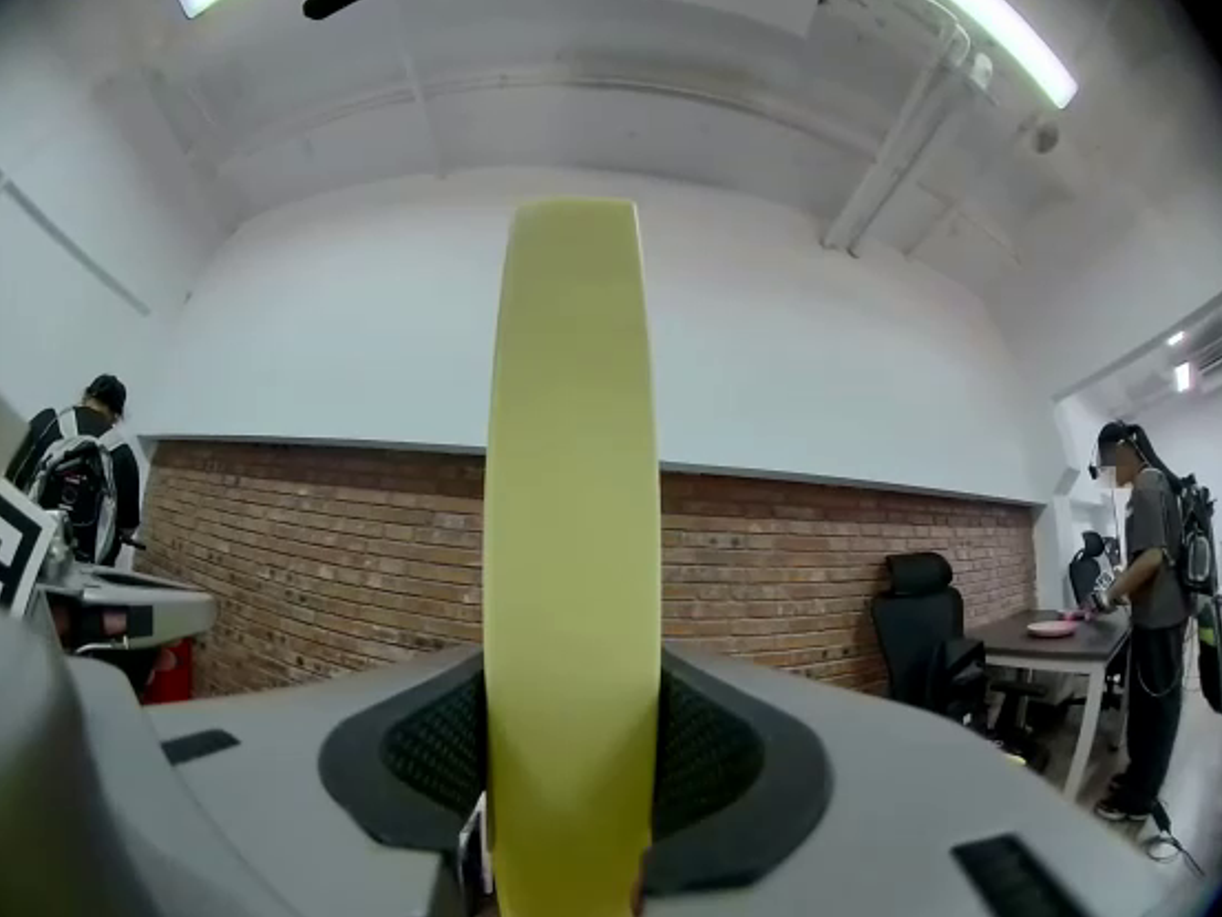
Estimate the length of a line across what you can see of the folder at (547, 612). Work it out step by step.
True size ≈ 5.0 cm
Endpoints: (485, 612), (659, 612)
Size in pixels = 659 - 485 = 174 px
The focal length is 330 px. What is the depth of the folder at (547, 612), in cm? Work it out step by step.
Distance = focal length × true size / size in pixels = 330 × 5.0 / 174 = 9.5 cm
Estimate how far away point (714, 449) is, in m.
1.022
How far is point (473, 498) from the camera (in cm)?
109.9
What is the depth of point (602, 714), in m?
0.086
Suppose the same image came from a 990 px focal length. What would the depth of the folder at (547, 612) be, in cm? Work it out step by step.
Distance = focal length × true size / size in pixels = 990 × 5.0 / 174 = 28.4 cm
